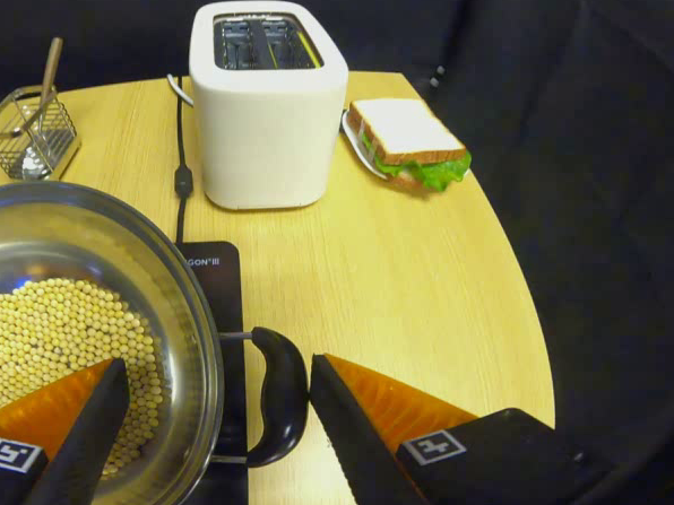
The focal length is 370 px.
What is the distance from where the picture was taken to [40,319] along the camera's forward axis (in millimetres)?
200

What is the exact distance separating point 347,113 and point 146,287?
34.5cm

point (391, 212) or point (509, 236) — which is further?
point (509, 236)

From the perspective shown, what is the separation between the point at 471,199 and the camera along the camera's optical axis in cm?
42.1

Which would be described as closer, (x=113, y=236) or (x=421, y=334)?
(x=113, y=236)

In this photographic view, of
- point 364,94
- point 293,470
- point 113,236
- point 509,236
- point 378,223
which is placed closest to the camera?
point 113,236

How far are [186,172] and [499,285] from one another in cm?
36.4

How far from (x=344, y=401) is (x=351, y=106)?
0.40m

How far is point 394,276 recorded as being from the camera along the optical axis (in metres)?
0.35

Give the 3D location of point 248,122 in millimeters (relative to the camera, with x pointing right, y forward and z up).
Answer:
(-62, 248, 109)

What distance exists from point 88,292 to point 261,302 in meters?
0.14

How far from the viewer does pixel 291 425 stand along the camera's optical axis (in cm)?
13.8

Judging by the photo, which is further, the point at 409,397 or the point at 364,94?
the point at 364,94

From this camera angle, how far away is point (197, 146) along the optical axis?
0.40 metres

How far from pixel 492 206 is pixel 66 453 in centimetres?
95.5

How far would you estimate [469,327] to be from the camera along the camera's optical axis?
335mm

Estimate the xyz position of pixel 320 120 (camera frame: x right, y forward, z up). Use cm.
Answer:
(-0.8, 26.3, 11.3)

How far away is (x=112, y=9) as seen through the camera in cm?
40.8

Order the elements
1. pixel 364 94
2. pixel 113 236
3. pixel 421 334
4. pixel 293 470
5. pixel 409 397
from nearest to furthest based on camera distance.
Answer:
pixel 409 397 → pixel 113 236 → pixel 293 470 → pixel 421 334 → pixel 364 94

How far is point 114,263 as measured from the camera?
8.45 inches

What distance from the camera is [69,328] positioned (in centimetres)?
20.4

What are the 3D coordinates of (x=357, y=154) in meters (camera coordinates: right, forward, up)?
(0.028, 0.409, 0.126)

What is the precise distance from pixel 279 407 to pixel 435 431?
0.07 metres
